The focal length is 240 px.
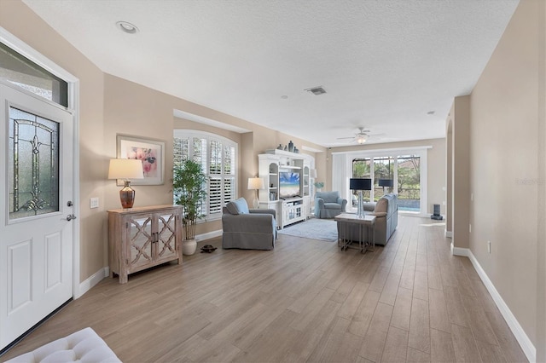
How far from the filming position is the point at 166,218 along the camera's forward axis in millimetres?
3652

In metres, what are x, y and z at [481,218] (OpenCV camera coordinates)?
(2.77, 0.49, 3.18)

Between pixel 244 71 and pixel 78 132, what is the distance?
83.1 inches

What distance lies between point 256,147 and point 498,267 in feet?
16.0

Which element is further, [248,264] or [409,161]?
[409,161]

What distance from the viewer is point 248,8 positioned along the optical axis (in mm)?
2023

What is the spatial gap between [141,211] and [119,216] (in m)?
0.26

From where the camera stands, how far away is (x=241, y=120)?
18.4ft

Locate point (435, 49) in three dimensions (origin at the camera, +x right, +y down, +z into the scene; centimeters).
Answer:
(179, -145, 263)

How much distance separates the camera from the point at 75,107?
270 centimetres

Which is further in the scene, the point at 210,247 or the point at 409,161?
the point at 409,161

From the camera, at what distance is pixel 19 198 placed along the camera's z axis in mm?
2084

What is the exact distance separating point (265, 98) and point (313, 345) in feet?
11.9

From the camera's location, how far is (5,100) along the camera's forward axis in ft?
6.19

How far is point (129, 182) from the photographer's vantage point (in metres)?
3.30

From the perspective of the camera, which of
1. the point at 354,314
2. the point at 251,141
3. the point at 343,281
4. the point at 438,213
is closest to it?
the point at 354,314

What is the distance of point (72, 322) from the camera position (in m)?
2.27

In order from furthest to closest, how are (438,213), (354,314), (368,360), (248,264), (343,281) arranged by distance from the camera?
(438,213), (248,264), (343,281), (354,314), (368,360)

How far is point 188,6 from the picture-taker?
2006 millimetres

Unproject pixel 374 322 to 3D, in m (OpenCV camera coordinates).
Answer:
(0.94, 1.32, 2.23)

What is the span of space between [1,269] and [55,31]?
2.23 m

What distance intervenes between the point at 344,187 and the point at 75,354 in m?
9.64

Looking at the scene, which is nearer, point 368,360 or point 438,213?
point 368,360
